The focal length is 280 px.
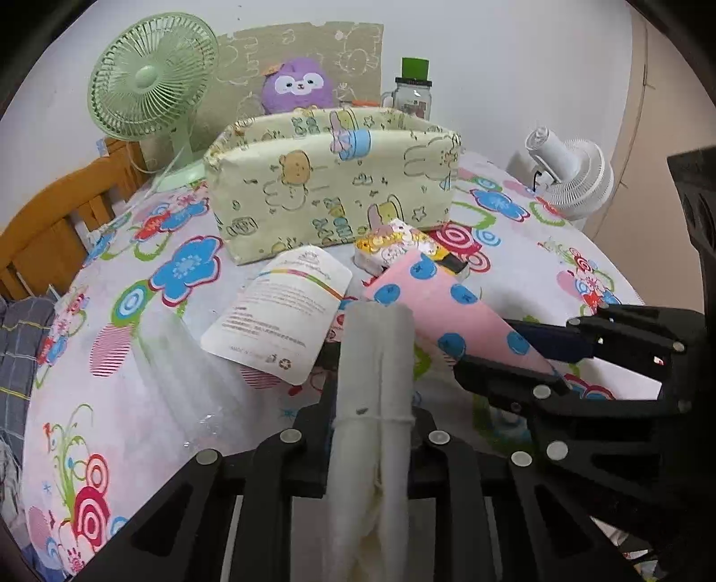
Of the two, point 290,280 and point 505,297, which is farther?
point 505,297

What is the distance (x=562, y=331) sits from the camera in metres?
0.109

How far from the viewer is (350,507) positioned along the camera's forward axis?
0.060 meters

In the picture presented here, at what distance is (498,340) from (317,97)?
1.647 feet

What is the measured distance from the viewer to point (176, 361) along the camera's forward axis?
6.15 inches

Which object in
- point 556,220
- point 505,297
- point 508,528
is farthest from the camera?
point 556,220

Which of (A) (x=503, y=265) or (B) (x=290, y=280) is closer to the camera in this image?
(B) (x=290, y=280)

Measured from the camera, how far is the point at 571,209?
1.797 ft

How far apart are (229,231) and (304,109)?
0.359 meters

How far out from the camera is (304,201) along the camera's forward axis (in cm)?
18.3

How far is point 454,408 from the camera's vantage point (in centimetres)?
14.2

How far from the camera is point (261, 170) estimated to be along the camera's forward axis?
5.99 inches

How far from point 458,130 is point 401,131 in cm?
60.5

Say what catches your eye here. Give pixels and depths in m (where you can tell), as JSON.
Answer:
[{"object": "small fan", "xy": [568, 175], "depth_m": 0.531}, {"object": "folded cloth", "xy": [373, 403]}, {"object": "card", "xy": [278, 314], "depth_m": 0.152}]

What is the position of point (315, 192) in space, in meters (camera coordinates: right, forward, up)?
(-0.032, 0.180, 0.085)

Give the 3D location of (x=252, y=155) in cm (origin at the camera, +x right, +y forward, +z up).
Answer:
(-6.8, 14.4, 10.0)

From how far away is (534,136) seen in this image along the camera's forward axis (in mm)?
527

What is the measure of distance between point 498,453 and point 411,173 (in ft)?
0.663
